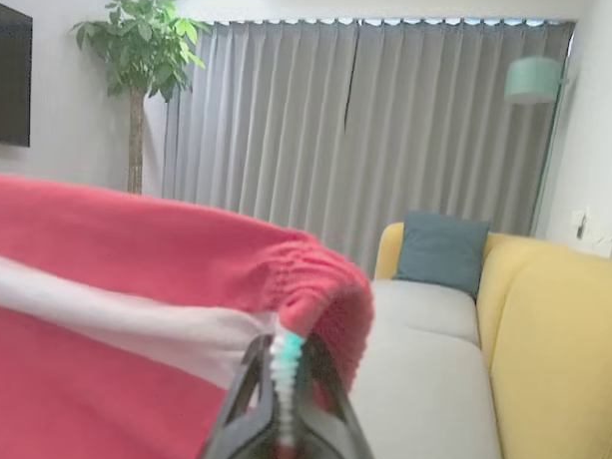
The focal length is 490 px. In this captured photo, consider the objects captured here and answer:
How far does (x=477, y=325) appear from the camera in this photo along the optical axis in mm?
1963

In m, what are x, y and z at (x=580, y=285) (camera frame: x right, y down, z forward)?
(0.481, 0.100, 0.875)

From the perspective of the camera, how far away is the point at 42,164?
311.2cm

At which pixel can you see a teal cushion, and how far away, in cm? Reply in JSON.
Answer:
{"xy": [439, 249], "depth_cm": 281.8}

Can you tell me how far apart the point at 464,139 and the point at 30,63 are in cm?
287.7

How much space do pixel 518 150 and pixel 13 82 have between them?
325.0 centimetres

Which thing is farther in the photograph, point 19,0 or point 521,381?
point 19,0

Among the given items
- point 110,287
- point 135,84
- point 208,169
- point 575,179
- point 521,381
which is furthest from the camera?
point 208,169

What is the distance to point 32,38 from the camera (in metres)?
2.90

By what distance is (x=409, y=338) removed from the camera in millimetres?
1476

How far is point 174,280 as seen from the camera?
0.12 meters

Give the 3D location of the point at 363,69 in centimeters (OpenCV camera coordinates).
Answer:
(43.1, -119.1, 397.7)

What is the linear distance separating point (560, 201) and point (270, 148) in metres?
2.24

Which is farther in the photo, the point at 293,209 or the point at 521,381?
the point at 293,209

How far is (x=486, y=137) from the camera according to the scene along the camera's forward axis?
146.30 inches

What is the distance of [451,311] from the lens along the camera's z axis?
207.2 cm

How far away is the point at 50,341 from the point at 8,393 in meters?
0.02

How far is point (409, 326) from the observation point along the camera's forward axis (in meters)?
1.63
